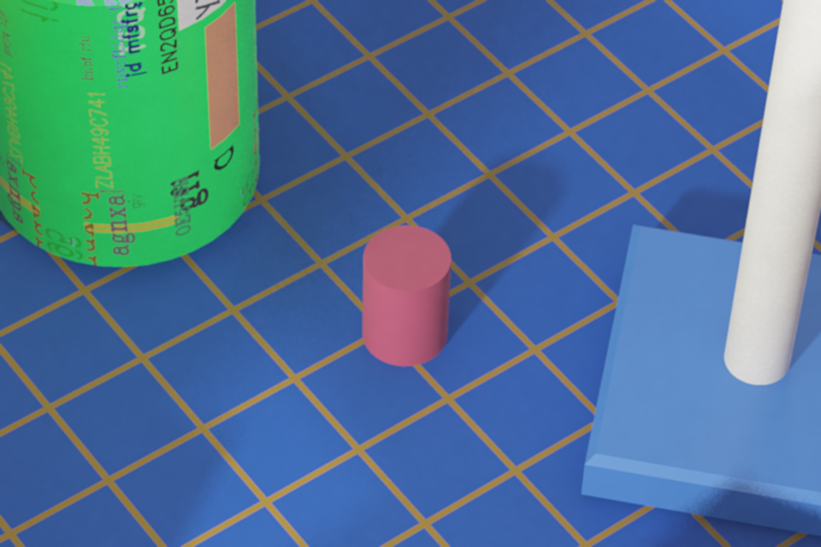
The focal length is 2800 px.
Report the depth value at the cylinder at pixel (405, 295). (Unit: inches)
=> 25.1 inches
Camera-wise, the spot at pixel (809, 232) or the spot at pixel (370, 186), which is closer?
=> The spot at pixel (809, 232)
Now determine: the spot at pixel (789, 306) or the spot at pixel (264, 20), which is farther from the camera?
=> The spot at pixel (264, 20)
Give me the depth of the spot at pixel (43, 176). (Unit: inches)
=> 25.5 inches
Quick one: depth of the spot at pixel (404, 320)? (Unit: inches)
=> 25.3 inches
Calculate the distance from the cylinder at pixel (405, 295) to the spot at pixel (370, 186). (Unit: inches)
=> 2.5 inches
Taking depth into account, what's the distance between the spot at pixel (404, 320) and the spot at pixel (264, 20)? (Unit: inches)
=> 4.8 inches
